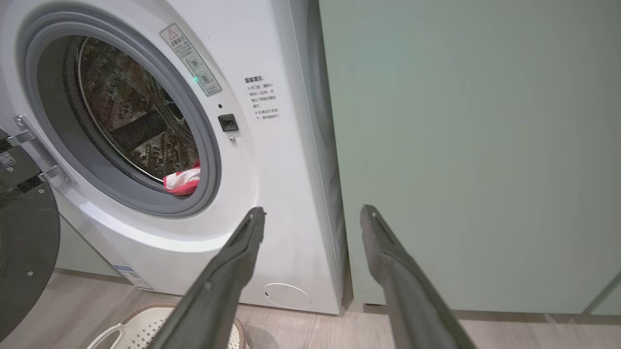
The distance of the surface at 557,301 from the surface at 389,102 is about 473mm.
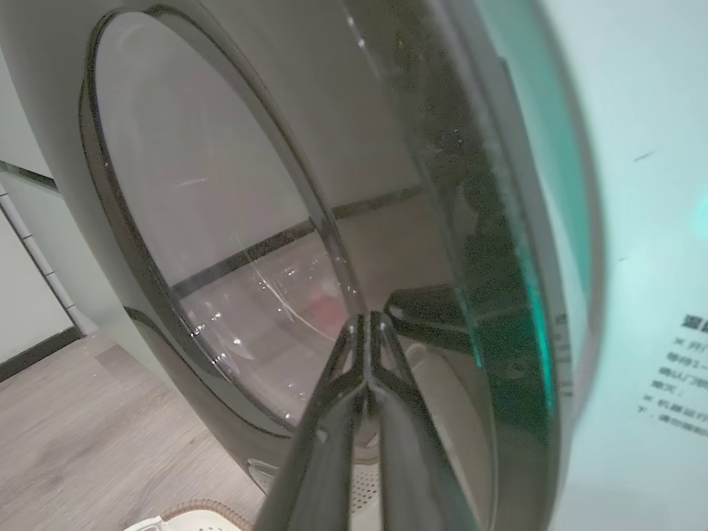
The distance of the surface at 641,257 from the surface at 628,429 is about 73mm.
